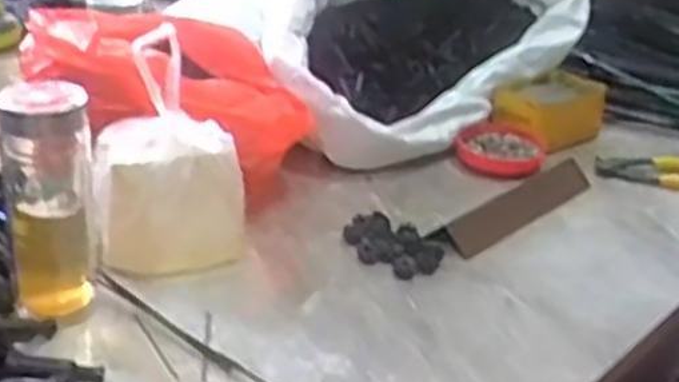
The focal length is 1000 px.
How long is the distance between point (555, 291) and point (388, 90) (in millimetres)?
336

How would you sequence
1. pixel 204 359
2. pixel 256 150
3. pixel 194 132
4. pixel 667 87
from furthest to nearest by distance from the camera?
pixel 667 87
pixel 256 150
pixel 194 132
pixel 204 359

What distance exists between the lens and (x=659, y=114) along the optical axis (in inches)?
45.05

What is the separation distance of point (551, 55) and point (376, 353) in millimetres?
494

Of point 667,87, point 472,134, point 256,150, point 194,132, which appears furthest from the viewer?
point 667,87

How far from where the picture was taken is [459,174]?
1.018 m

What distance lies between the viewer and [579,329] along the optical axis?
2.634ft

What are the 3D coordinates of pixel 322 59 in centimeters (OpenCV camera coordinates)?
(-1.9, -14.3, 107.9)

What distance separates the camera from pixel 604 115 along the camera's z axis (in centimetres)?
115.6

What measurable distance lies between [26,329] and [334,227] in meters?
0.296

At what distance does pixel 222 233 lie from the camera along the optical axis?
82.6 centimetres

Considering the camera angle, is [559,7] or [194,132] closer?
[194,132]

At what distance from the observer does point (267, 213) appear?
36.28 inches

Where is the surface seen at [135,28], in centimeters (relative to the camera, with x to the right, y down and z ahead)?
(-19.7, -15.7, 94.9)

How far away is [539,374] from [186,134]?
322mm

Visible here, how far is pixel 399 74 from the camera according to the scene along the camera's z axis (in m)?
1.089

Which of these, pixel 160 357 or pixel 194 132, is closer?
pixel 160 357

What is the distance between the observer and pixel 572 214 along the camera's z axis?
0.945 metres

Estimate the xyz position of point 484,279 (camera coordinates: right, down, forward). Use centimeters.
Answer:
(12.0, 7.3, 84.2)

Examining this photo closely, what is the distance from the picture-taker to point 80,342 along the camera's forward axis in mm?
736

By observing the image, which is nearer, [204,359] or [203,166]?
[204,359]

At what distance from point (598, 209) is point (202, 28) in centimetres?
42.4

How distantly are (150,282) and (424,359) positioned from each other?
0.226m
